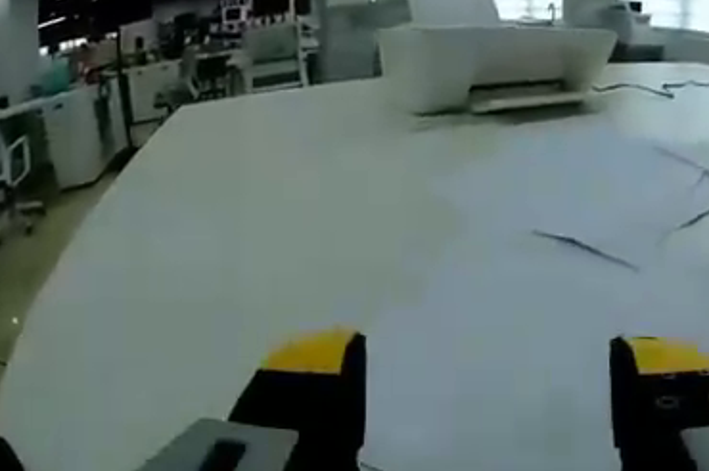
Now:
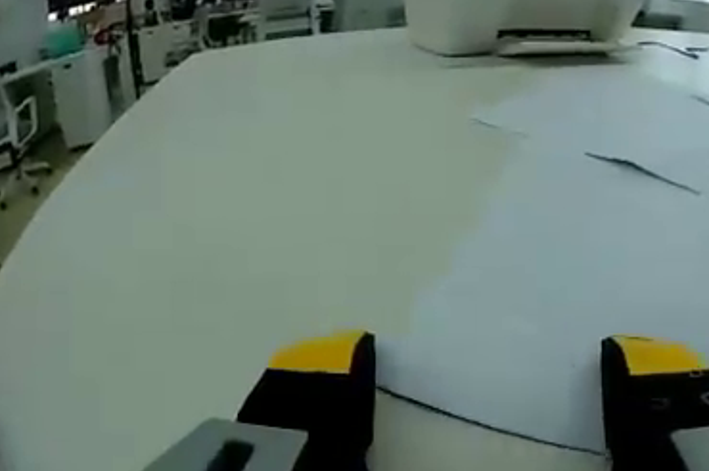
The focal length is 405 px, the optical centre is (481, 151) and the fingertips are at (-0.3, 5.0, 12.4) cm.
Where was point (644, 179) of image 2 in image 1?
[588, 255]
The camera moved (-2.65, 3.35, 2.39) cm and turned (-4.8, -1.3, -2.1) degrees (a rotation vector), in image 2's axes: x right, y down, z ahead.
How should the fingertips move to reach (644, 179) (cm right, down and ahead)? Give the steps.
Match in image 1: (588, 255)
Lens distortion: too large to triangulate
Depth ≈ 24.8 cm
Right of the camera ≈ 10.6 cm
Down from the camera ≈ 1.8 cm
From the fingertips = (right, down, depth) - fingertips = (10.6, 1.8, 24.8) - (-0.3, 5.0, 12.4) = (10.9, -3.2, 12.4) cm
Would the fingertips close on that exact spot? no
